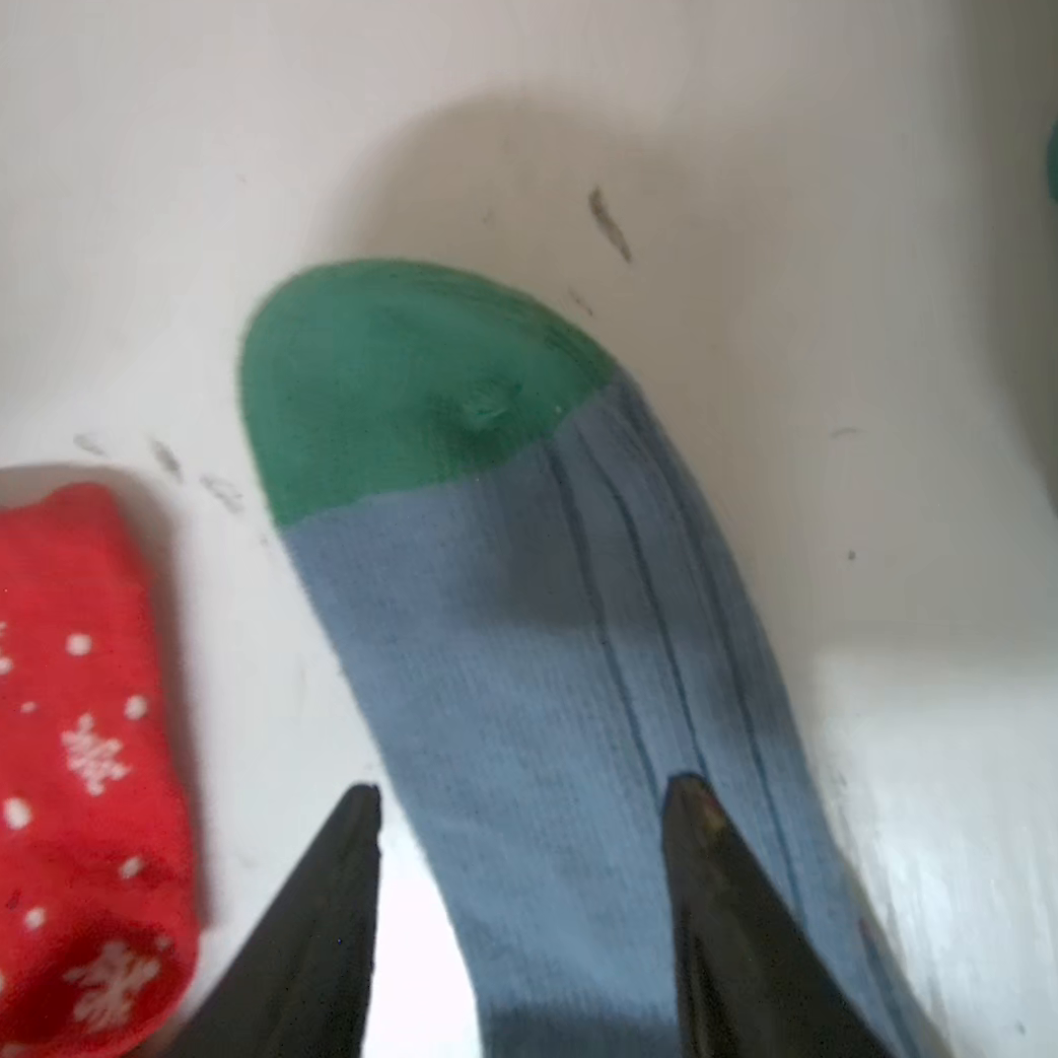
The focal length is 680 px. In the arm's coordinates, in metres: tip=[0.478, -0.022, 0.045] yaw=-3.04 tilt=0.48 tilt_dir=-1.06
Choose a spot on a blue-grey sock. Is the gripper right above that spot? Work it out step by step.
Blue-grey sock: at (522, 598)
Going straight down, the gripper lands at: (532, 752)
Offset right in the picture ≈ -0.001 m
Offset up in the picture ≈ 0.025 m
Picture right, in the arm's axes = (cos(yaw), sin(yaw)) = (cos(-3.04), sin(-3.04)) = (-0.995, -0.101)
Picture up, in the arm's axes = (-sin(yaw), cos(yaw)) = (0.101, -0.995)
Move = offset right × picture right + offset up × picture up = -0.001 × (-0.995, -0.101) + 0.025 × (0.101, -0.995) = (0.004, -0.025) m
New position = tip + move = (0.478, -0.022) + (0.004, -0.025) = (0.482, -0.047) m
Distance to move = √(0.004² + (-0.025)²) = 0.025 m
Lined up (within 0.02 m)? 0.025 ≥ 0.02, so no
